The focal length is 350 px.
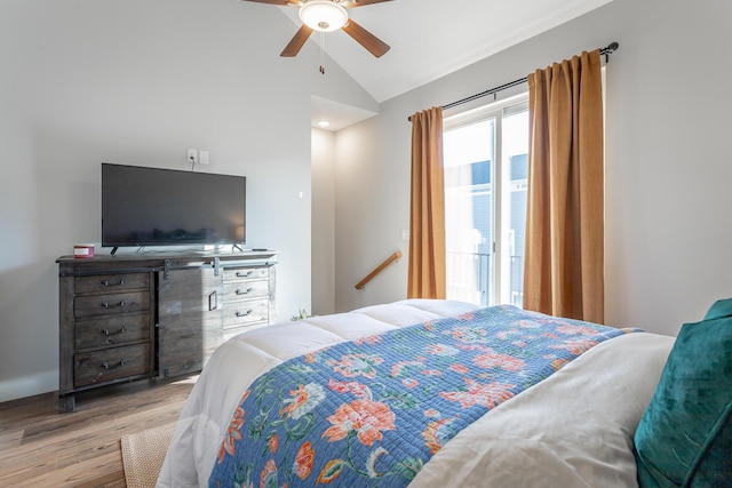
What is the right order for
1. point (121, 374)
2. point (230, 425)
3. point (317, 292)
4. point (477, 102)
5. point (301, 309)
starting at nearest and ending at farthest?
point (230, 425) → point (121, 374) → point (477, 102) → point (301, 309) → point (317, 292)

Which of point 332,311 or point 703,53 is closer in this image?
point 703,53

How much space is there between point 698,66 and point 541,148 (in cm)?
91

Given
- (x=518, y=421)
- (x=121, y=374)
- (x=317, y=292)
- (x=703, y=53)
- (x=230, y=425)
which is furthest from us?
(x=317, y=292)

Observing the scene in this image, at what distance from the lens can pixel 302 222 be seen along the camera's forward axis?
12.5 ft

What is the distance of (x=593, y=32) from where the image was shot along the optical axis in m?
2.47

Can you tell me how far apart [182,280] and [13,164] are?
4.54 feet

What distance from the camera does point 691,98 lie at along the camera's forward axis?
81.9 inches

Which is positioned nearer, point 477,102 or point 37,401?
point 37,401

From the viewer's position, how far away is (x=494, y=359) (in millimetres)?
1126

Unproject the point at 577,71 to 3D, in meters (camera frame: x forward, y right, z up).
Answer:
(2.46, 1.47, 1.21)

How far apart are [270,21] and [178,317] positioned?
9.64ft

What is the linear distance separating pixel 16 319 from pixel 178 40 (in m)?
2.50

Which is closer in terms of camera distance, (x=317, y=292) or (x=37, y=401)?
(x=37, y=401)

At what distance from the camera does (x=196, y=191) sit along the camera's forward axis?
2928 mm

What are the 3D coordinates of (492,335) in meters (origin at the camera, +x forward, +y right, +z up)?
(1.40, 0.50, -0.36)

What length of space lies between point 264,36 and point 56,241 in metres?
2.57

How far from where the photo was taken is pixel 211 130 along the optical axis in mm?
3217

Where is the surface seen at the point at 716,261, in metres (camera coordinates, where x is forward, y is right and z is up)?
(2.00, 1.99, -0.10)

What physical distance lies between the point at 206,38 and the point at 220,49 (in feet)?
0.44

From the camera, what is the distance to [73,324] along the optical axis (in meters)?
2.24

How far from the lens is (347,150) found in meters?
4.70

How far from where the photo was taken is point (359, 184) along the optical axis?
4.50 meters
